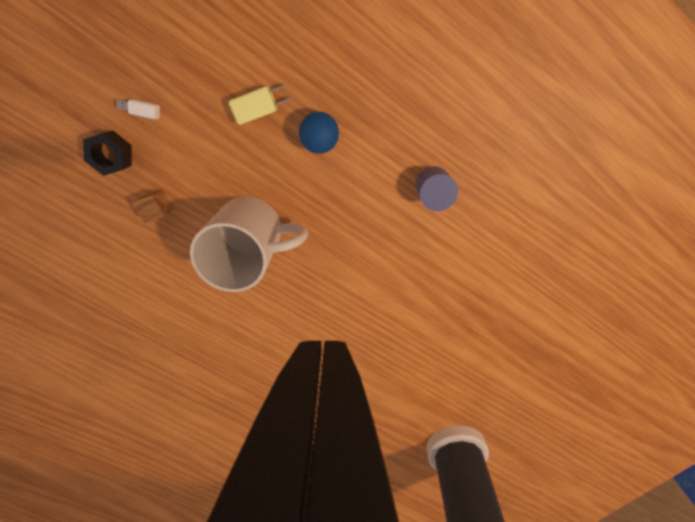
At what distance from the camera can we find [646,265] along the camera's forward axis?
46.5 centimetres

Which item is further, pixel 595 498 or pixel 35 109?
pixel 595 498

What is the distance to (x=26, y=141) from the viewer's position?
41.7 centimetres

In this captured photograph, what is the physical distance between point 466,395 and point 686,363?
0.958 feet

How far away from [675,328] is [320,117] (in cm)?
51.4

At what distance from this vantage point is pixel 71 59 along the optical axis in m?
0.381

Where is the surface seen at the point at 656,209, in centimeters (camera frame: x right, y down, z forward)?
(34.0, -5.7, 43.4)

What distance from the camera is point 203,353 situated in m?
0.540

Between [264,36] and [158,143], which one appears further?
[158,143]

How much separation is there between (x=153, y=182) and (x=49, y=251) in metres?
0.170

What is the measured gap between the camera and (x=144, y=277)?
488mm

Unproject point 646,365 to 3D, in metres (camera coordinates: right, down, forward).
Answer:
(0.403, 0.141, 0.531)

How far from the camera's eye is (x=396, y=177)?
1.395 feet

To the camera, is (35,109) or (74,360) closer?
(35,109)

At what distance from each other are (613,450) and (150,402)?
2.312ft

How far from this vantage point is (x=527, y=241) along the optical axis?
455 mm

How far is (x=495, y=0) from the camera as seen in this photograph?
352 mm
